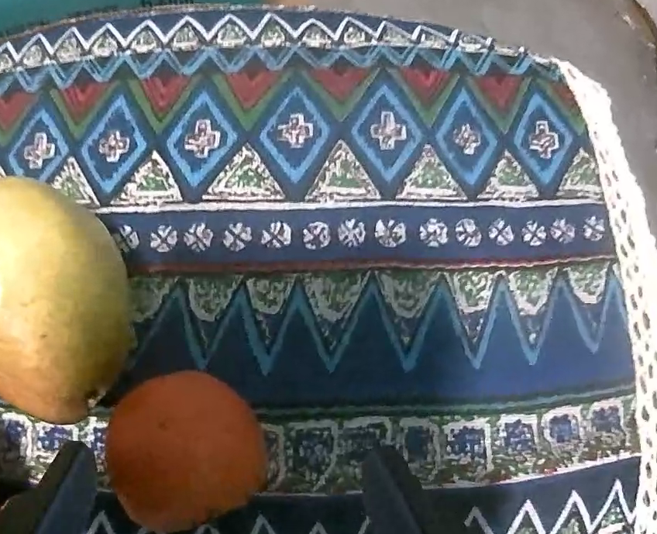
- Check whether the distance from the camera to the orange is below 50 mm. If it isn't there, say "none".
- no
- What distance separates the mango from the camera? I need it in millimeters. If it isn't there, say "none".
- 102 mm
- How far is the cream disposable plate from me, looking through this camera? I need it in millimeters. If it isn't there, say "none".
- none
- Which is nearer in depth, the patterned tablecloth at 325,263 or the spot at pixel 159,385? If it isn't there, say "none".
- the spot at pixel 159,385
